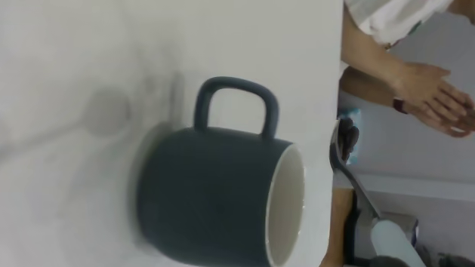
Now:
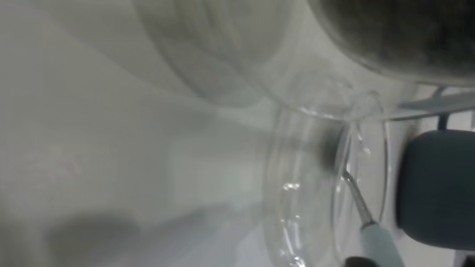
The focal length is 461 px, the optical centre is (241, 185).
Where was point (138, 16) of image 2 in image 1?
out of view
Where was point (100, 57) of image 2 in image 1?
out of view
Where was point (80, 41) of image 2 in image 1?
out of view
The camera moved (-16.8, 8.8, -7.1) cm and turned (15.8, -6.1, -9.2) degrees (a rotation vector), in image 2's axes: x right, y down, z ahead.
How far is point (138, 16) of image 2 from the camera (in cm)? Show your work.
Match in image 1: out of view, so can't triangulate
Estimated depth: about 11.3 cm
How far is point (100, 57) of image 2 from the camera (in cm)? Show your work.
Match in image 1: out of view, so can't triangulate
Estimated depth: about 10.5 cm
